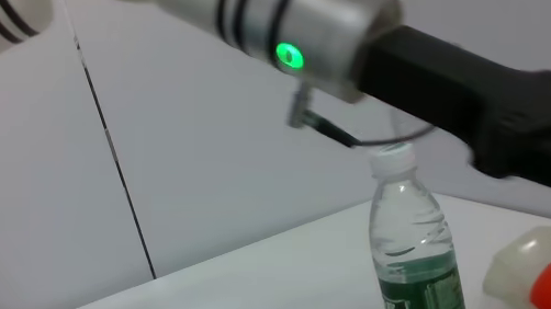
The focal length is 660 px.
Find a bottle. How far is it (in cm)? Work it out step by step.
Location: (413, 254)
Opposite edges: (375, 267), (453, 252)
Size in the image = √((453 − 375)² + (267 − 252)²) = 79 px
Physical size ≈ 5.7 cm
Distance = focal length × physical size / size in the image = 660 × 5.7 / 79 = 47.6 cm
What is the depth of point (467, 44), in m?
0.78
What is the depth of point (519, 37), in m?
0.70
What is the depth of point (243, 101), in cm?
91.3
